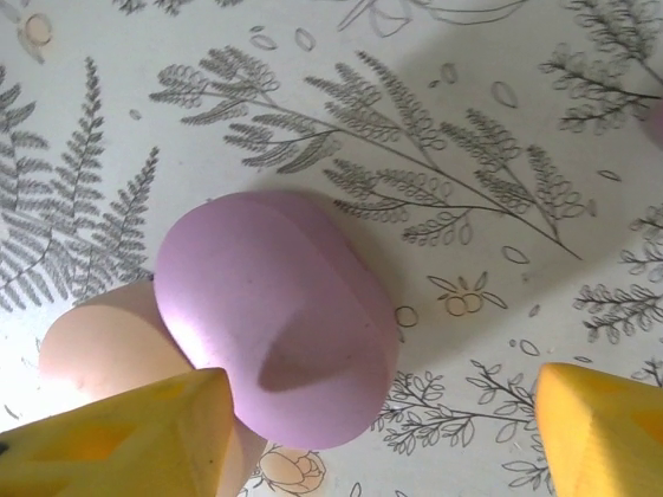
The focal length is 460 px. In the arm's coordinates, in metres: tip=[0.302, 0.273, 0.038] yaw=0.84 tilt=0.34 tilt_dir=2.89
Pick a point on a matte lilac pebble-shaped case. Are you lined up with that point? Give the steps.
Matte lilac pebble-shaped case: at (275, 314)
Where the gripper would land: (391, 367)
Gap right in the picture: about -0.023 m
Gap up in the picture: about 0.014 m
Picture right, in the arm's axes = (cos(yaw), sin(yaw)) = (cos(0.84), sin(0.84)) = (0.667, 0.745)
Picture up, in the arm's axes = (-sin(yaw), cos(yaw)) = (-0.745, 0.667)
Move = gap right * picture right + gap up * picture up = -0.023 * (0.667, 0.745) + 0.014 * (-0.745, 0.667) = (-0.026, -0.008) m
New position = tip + move = (0.302, 0.273) + (-0.026, -0.008) = (0.276, 0.265) m
Length of the move = sqrt((-0.026)^2 + (-0.008)^2) = 0.027 m
Lined up (within 0.02 m)? 0.027 >= 0.02, so no
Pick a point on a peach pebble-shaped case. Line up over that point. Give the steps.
Peach pebble-shaped case: at (92, 337)
Where the gripper would land: (391, 367)
Gap right in the picture: about -0.069 m
Gap up in the picture: about 0.007 m
Picture right, in the arm's axes = (cos(yaw), sin(yaw)) = (cos(0.84), sin(0.84)) = (0.667, 0.745)
Picture up, in the arm's axes = (-sin(yaw), cos(yaw)) = (-0.745, 0.667)
Move = gap right * picture right + gap up * picture up = -0.069 * (0.667, 0.745) + 0.007 * (-0.745, 0.667) = (-0.051, -0.047) m
New position = tip + move = (0.302, 0.273) + (-0.051, -0.047) = (0.251, 0.226) m
Length of the move = sqrt((-0.051)^2 + (-0.047)^2) = 0.069 m
Already lined up (within 0.02 m)? 0.069 >= 0.02, so no
